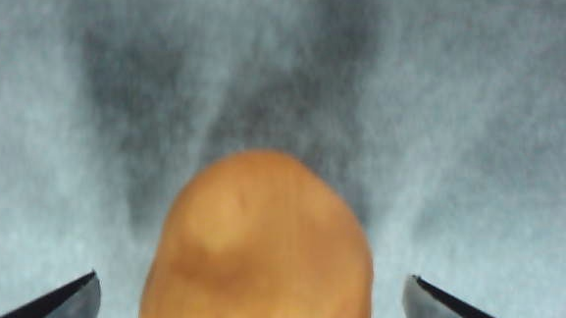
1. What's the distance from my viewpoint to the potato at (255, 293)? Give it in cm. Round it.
9 cm
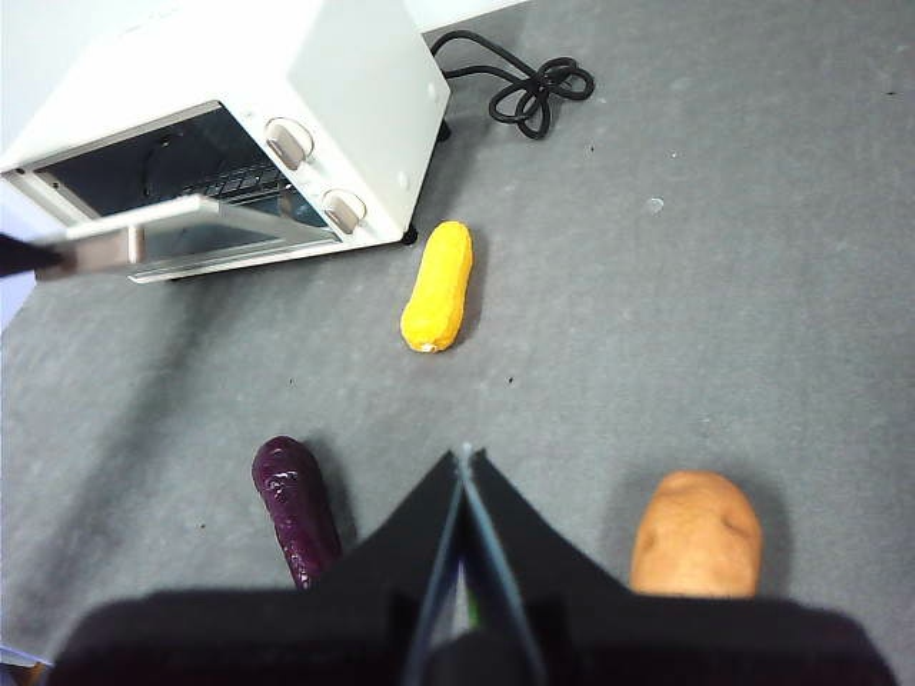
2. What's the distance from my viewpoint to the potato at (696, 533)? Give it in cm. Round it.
31 cm
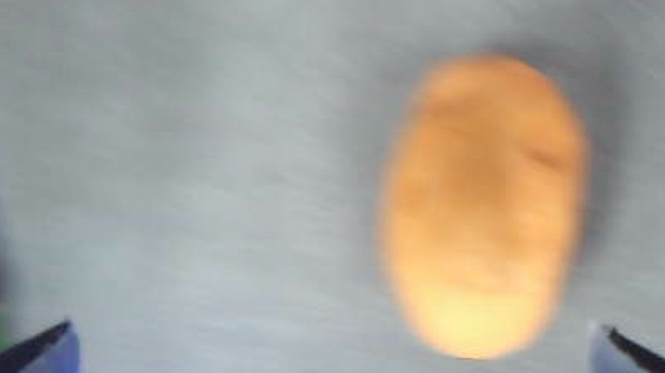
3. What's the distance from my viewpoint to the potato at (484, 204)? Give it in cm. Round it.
22 cm
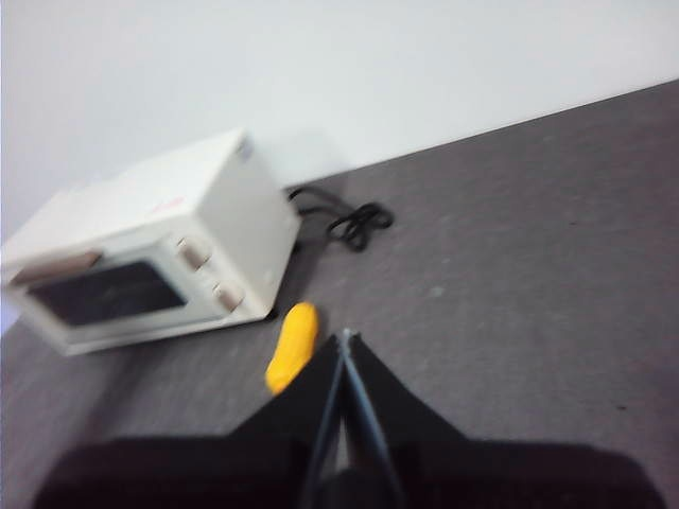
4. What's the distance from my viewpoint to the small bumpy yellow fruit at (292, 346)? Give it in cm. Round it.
54 cm
